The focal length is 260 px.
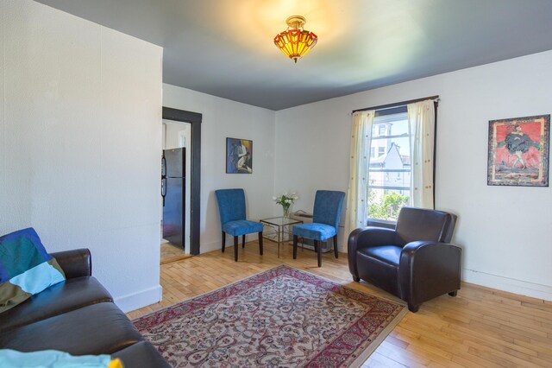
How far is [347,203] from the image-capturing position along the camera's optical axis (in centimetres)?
406

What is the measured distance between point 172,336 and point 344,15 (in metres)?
2.79

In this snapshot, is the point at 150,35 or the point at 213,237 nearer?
the point at 150,35

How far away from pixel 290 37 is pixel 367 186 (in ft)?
8.20

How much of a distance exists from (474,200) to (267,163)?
129 inches

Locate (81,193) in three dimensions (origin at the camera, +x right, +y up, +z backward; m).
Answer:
(-1.62, -0.08, -2.19)

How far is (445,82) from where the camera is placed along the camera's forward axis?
320 centimetres

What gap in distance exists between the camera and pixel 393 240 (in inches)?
126

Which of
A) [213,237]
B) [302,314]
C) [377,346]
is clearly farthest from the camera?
[213,237]

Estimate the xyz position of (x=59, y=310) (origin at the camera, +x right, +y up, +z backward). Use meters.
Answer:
(-1.21, -0.71, -1.47)

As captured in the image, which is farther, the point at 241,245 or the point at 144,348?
the point at 241,245

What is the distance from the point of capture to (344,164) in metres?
4.17

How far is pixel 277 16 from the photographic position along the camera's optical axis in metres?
2.06

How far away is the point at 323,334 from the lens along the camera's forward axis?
207 cm

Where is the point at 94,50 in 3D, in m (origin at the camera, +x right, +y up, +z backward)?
(-1.54, 1.13, -2.23)

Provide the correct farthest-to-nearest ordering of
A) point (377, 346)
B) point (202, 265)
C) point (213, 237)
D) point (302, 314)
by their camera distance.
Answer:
point (213, 237), point (202, 265), point (302, 314), point (377, 346)

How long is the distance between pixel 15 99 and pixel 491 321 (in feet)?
13.6

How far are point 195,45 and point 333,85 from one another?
196cm

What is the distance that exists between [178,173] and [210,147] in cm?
71

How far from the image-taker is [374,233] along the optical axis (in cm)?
311

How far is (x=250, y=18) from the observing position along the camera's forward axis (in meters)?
2.08

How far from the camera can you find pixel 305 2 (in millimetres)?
1873
